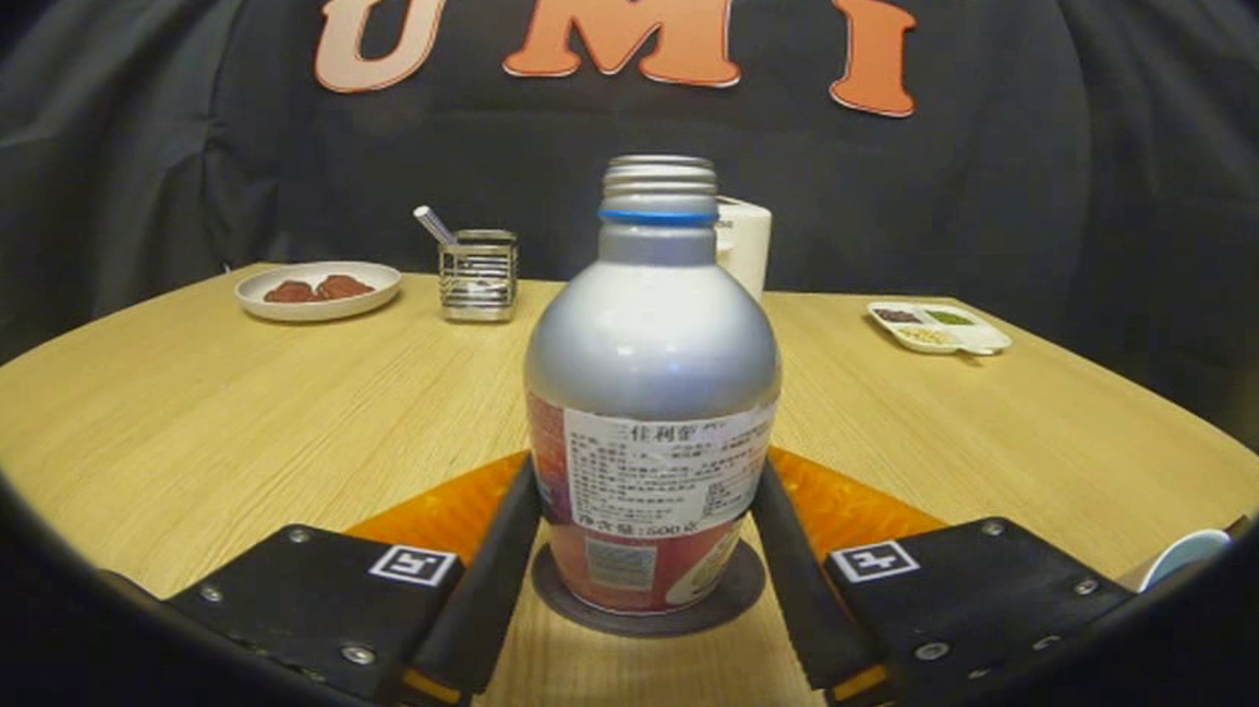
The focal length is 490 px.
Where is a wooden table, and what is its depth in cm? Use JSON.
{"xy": [226, 433], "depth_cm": 22.3}
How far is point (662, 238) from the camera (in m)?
0.108
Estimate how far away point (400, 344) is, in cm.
42.0
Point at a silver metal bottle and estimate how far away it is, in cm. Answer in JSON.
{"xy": [652, 388], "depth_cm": 9.8}
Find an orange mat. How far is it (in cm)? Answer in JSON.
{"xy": [438, 519], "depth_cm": 9.9}
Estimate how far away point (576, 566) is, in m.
0.125
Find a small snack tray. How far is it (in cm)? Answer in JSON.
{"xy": [938, 326], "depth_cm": 52.8}
